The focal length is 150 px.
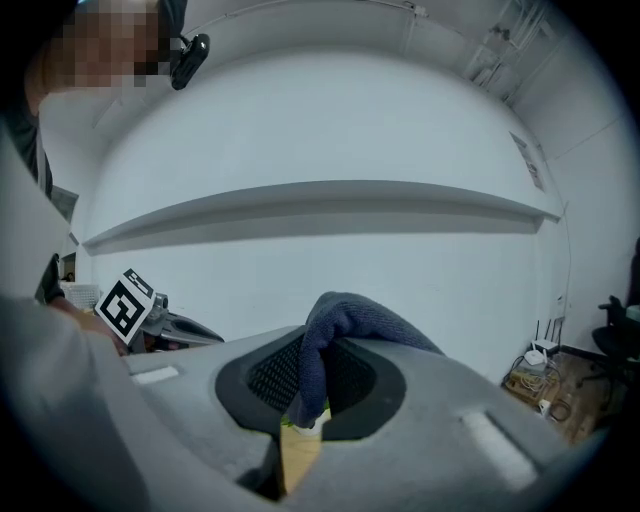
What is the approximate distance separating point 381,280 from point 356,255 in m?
0.148

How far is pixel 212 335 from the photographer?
203mm

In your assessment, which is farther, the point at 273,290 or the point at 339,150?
the point at 273,290

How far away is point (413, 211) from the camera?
613mm

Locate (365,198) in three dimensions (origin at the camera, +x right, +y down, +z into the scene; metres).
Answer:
(0.198, -0.236, 0.611)

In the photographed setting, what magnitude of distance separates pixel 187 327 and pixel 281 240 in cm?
47.2

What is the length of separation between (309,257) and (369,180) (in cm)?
36.7

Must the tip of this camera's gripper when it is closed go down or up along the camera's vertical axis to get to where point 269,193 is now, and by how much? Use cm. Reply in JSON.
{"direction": "up", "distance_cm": 28.0}

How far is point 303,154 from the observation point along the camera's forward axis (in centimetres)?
48.4

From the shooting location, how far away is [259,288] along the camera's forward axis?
609mm

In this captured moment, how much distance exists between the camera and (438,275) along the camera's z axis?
0.580 m

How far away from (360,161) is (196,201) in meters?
0.664

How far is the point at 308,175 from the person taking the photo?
47.4cm

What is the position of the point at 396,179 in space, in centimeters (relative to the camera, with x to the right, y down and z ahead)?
(26.9, -25.8, 46.3)

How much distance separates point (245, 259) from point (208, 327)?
406 mm

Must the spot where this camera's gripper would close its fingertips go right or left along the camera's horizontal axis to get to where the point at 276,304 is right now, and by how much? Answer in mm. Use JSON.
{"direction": "left", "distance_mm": 171}

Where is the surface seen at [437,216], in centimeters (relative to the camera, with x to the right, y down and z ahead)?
(56.6, -17.8, 60.6)

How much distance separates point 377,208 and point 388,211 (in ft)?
0.170

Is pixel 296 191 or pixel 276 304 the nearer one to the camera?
pixel 296 191

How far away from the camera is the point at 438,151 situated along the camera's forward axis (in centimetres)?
47.4

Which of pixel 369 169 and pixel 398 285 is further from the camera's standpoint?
pixel 398 285

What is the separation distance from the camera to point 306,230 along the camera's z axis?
623mm

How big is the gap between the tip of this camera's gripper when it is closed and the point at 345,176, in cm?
48.7

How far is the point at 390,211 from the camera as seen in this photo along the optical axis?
24.29 inches

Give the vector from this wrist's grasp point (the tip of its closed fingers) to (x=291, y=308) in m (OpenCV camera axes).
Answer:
(-0.107, 0.174, 0.491)
